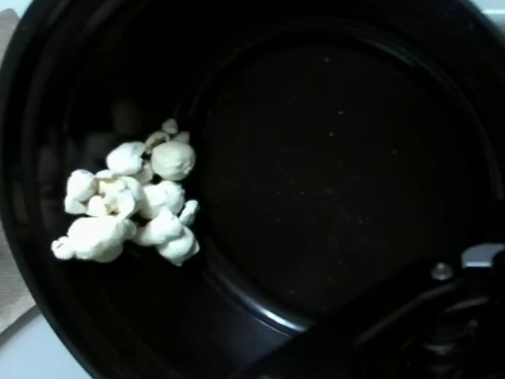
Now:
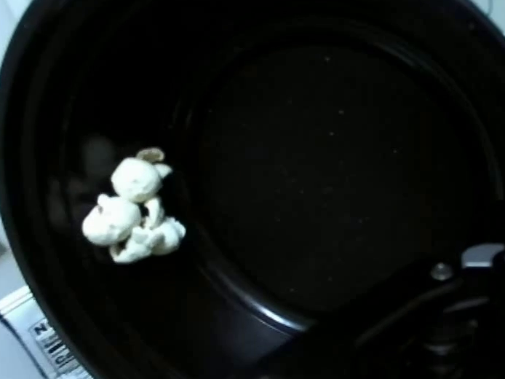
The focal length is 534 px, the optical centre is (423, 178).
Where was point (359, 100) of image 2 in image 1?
moved
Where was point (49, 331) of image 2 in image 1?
hidden
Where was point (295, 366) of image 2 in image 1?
on the gripper
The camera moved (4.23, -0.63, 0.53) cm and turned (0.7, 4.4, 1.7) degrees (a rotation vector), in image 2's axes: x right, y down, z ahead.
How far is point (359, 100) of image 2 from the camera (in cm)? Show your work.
Same point in image 1: it moved, so can't triangulate
Estimated depth ≈ 17.8 cm
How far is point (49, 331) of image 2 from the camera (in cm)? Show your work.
Same point in image 1: hidden, so can't triangulate
Estimated depth ≈ 25.2 cm
